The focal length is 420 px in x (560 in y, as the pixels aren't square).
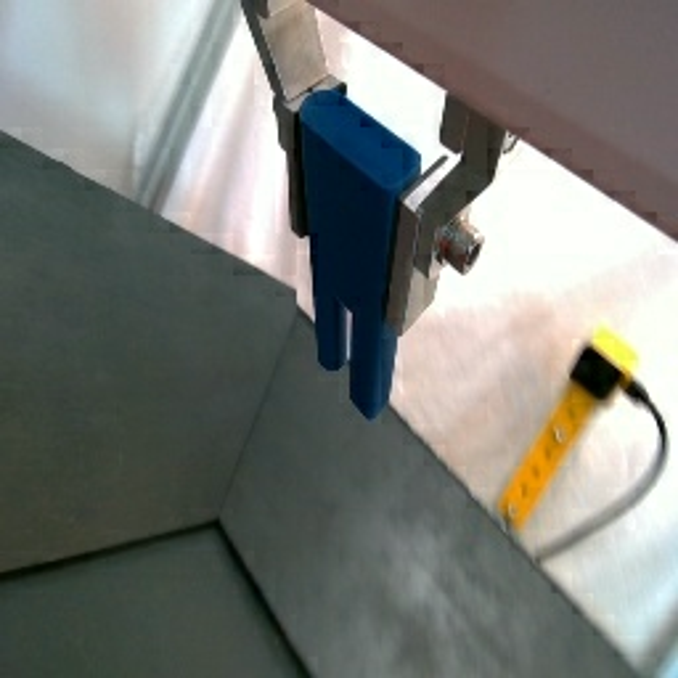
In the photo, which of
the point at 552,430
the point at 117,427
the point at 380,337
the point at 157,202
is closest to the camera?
the point at 380,337

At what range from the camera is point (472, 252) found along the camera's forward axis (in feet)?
0.355

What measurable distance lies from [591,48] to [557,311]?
0.470m

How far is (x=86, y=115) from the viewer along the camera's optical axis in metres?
0.745

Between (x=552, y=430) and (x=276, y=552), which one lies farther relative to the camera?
(x=552, y=430)

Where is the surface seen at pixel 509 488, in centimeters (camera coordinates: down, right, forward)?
(12.2, 19.7, 45.6)

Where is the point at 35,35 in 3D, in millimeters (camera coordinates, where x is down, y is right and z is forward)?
(-367, -472, 657)

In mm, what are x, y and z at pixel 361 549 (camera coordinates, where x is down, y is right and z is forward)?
(144, 28, 382)

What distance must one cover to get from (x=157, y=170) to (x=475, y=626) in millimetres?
786

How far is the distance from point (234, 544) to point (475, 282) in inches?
14.06

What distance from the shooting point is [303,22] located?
0.389 ft

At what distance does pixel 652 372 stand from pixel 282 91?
476 mm

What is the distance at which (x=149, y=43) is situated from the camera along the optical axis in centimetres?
78.4

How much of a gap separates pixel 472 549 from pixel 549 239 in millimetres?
282

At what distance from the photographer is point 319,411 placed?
458 mm

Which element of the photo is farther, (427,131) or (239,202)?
(239,202)

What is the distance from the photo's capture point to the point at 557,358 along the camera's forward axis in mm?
472

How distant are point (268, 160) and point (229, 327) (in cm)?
35.9

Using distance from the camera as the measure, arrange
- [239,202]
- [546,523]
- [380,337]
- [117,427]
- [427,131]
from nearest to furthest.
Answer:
[380,337] → [117,427] → [546,523] → [427,131] → [239,202]

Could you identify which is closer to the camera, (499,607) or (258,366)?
(499,607)

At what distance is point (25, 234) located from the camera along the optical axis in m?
0.269

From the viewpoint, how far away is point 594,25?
0.192 ft

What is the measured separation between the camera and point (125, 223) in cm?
33.5
